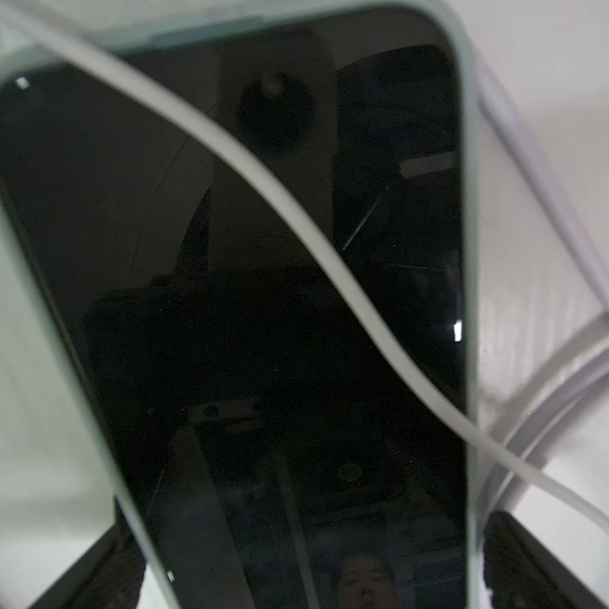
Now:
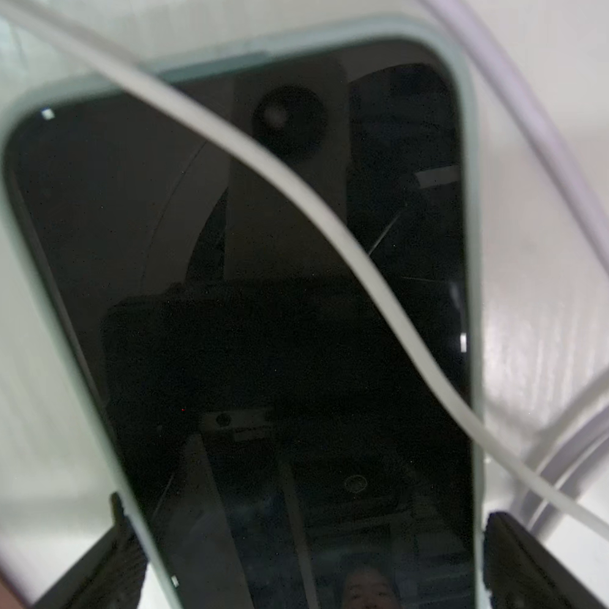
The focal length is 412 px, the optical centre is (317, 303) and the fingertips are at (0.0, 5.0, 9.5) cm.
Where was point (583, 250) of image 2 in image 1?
[543, 226]
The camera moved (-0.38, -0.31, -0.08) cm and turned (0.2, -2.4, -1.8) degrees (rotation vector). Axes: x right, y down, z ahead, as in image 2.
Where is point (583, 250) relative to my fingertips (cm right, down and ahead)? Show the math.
In image 1: (543, 226)
Lens distortion: small, but non-square pixels can throw off triangulation
Depth ~ 7.7 cm
Right of the camera = (x - centre x) * depth / focal length = (583 - 317) * 7.7 / 412 = 5.0 cm
Down from the camera = (y - centre y) * depth / focal length = (250 - 303) * 7.7 / 412 = -1.0 cm
From the fingertips = (right, down, depth) - fingertips = (5.0, -1.0, 7.7) - (0.0, 5.0, 9.5) = (5.0, -6.0, -1.8) cm
If I closed now, would that point be between the fingertips? no
